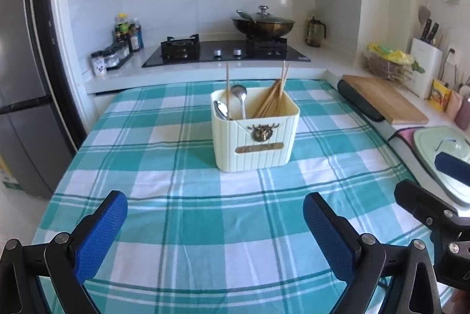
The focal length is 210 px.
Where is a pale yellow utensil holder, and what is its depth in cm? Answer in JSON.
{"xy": [252, 143], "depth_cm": 38.2}
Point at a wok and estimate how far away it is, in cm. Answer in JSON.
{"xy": [262, 25], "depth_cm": 82.6}
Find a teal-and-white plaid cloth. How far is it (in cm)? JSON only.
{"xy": [214, 247], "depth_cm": 29.3}
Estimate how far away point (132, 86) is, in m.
0.787
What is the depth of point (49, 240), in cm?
27.2
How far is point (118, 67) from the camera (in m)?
0.878
